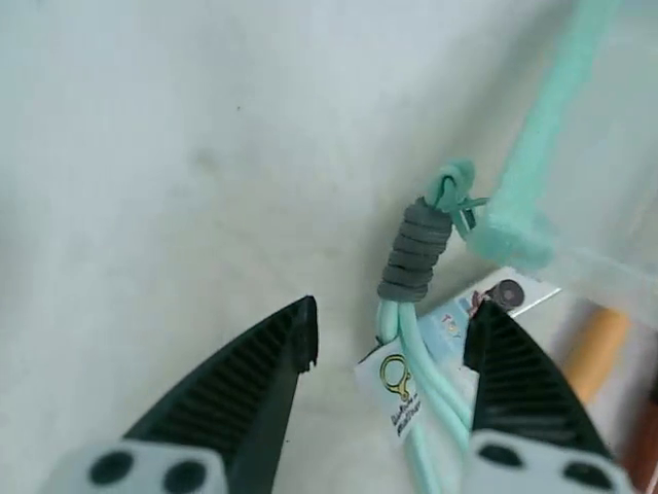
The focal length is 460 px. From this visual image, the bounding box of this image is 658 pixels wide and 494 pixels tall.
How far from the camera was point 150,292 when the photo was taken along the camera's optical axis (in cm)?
21.3

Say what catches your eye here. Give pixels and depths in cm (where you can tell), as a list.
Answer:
- teal zip-pull cord [411, 350]
- paper tag [396, 386]: 17.9 cm

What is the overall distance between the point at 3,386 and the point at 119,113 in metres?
0.147

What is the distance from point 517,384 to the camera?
3.73 inches

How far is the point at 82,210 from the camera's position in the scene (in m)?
0.224

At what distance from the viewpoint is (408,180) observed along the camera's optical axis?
0.624 ft

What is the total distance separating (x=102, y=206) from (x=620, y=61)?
22.9 centimetres

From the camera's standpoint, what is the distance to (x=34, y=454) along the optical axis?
0.730 ft

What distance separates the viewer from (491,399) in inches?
3.60

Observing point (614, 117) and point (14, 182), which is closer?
point (614, 117)

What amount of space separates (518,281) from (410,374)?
54 mm

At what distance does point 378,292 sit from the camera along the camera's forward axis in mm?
178

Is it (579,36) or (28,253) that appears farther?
(28,253)

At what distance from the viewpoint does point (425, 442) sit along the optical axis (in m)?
0.179

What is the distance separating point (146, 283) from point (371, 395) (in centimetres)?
11.4

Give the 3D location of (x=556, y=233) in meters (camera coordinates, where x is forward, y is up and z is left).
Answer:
(0.174, 0.005, -0.081)

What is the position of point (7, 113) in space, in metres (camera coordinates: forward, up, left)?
(0.239, 0.069, 0.171)
